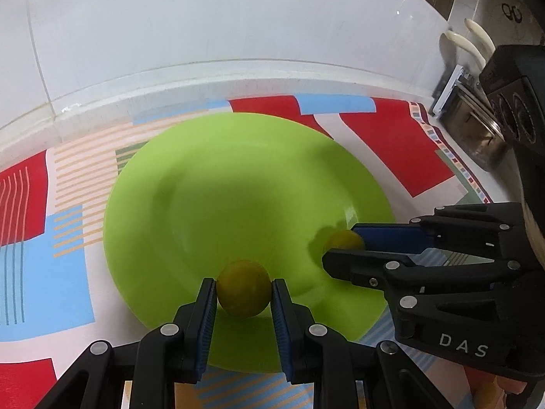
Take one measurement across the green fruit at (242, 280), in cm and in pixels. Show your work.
Physical size ≈ 2.9 cm
Edge pixels: (238, 260), (250, 317)
Size in the image = √((250 - 238)² + (317 - 260)²) = 58 px
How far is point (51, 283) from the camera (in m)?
0.128
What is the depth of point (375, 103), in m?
0.303
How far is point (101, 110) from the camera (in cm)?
18.5
